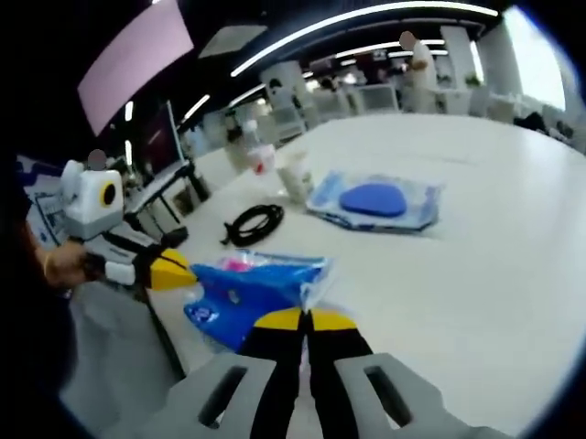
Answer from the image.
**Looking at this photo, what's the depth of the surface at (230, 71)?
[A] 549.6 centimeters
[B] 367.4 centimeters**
B

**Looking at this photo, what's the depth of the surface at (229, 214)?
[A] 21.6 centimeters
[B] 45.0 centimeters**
B

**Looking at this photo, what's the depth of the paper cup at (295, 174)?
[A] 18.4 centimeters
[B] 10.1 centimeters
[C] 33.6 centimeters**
C

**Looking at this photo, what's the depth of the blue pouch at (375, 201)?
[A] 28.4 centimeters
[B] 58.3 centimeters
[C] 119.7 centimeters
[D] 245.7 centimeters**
A

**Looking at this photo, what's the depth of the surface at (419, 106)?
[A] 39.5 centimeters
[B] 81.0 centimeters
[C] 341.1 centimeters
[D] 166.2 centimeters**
D

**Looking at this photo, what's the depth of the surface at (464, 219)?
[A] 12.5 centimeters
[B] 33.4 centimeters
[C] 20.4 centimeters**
C

